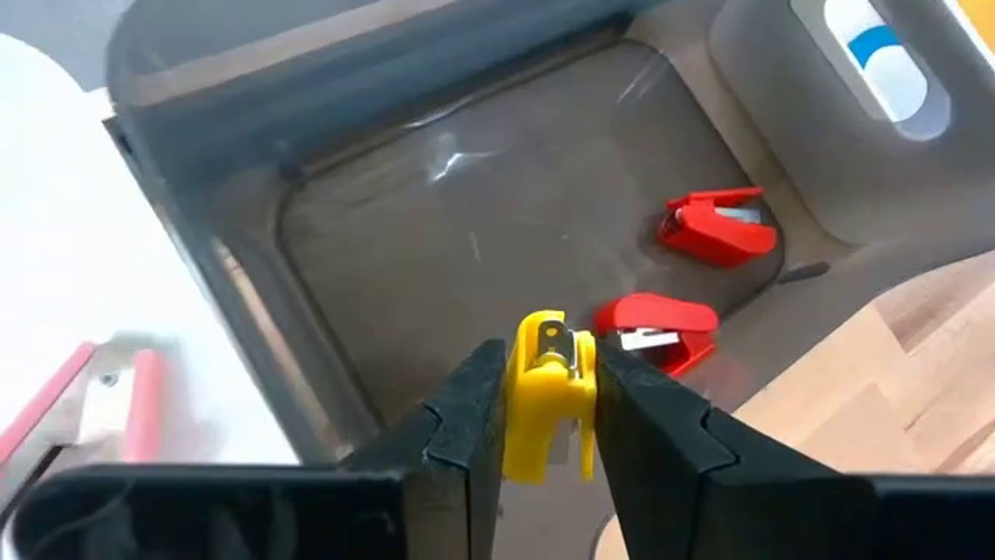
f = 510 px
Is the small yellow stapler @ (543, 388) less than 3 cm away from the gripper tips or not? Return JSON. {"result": true}
